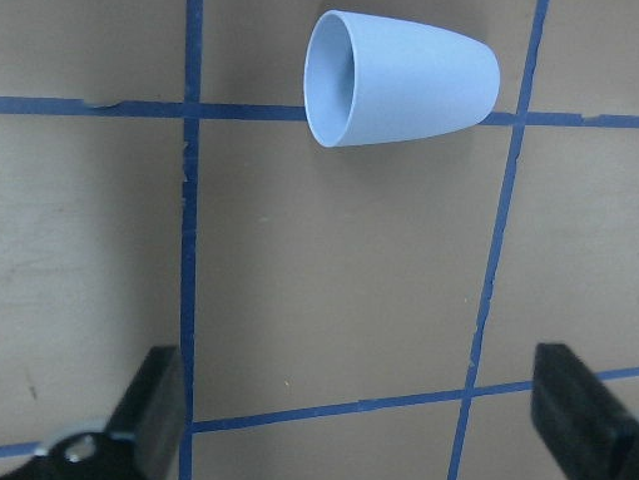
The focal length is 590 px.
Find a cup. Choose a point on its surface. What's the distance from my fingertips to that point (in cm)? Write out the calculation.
Where the fingertips would meet: at (357, 354), depth: about 15.9 cm
Cup: at (386, 79), depth: about 32.3 cm
Forward = object depth - fingertip depth = 32.3 - 15.9 = 16.4 cm
Right of the fingertips: about 2.8 cm
Down from the fingertips: about -11.2 cm
Straight-line distance = sqrt(forward^2 + right^2 + down^2) = sqrt(16.4^2 + 2.8^2 + (-11.2)^2) = 20.1 cm
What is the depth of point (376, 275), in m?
0.442
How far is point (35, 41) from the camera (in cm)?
33.0
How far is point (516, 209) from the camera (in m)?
0.458
